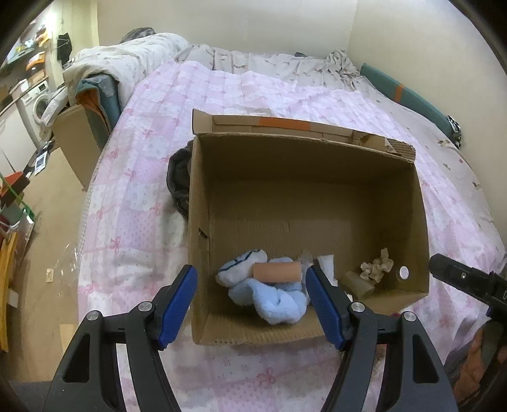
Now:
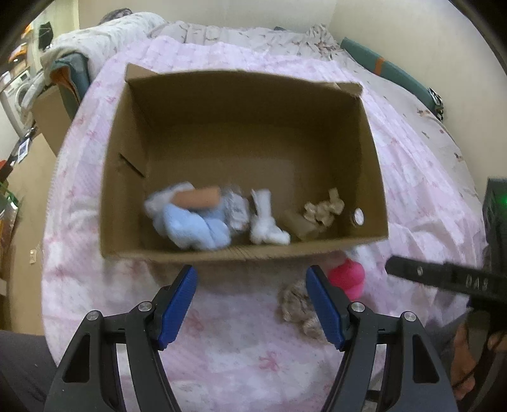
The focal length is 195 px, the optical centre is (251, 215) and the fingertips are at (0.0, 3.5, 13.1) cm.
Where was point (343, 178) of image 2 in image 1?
[389, 234]
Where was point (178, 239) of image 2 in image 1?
[272, 319]
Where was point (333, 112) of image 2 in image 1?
[388, 175]
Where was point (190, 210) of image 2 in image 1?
[275, 286]
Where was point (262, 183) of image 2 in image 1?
[325, 245]
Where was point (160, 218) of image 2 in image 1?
[242, 292]
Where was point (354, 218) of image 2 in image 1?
[400, 274]
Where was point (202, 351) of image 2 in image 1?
[273, 399]
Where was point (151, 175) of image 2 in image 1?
[214, 235]
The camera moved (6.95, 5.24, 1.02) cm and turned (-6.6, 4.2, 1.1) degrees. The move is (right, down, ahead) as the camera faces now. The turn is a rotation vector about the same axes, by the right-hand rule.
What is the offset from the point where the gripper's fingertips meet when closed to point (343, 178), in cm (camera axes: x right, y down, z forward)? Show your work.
In image 1: (389, 234)
Lens distortion: too large to triangulate
Depth by eye ≈ 24.9 cm
Right of the camera ≈ 13.0 cm
Down from the camera ≈ -5.2 cm
Offset = (right, down, depth) - fingertips = (13.0, -5.2, 24.9) - (0.0, 3.5, 13.1) = (13.0, -8.7, 11.8) cm
Between the fingers? no
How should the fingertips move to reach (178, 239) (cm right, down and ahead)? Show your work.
In image 1: (272, 319)
Lens distortion: too large to triangulate
Depth by eye ≈ 15.4 cm
Right of the camera ≈ -6.1 cm
Down from the camera ≈ 2.0 cm
Offset = (right, down, depth) - fingertips = (-6.1, 2.0, 15.4) - (0.0, 3.5, 13.1) = (-6.1, -1.5, 2.3) cm
Between the fingers? no
